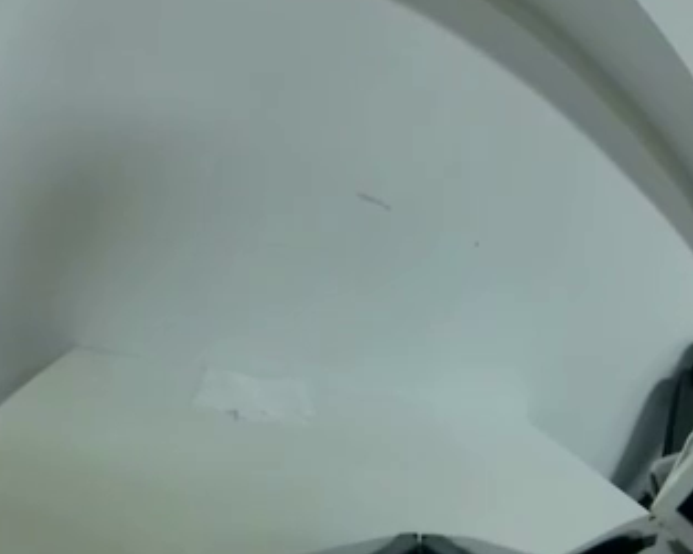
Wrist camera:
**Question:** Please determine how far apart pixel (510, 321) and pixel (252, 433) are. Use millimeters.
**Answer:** 436

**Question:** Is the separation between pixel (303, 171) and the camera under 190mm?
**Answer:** no

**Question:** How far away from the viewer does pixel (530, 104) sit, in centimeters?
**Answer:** 47.6

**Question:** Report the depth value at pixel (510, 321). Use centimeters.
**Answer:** 51.8

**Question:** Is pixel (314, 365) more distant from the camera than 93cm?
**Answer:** no

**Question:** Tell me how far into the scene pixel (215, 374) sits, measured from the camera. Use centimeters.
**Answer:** 42.2

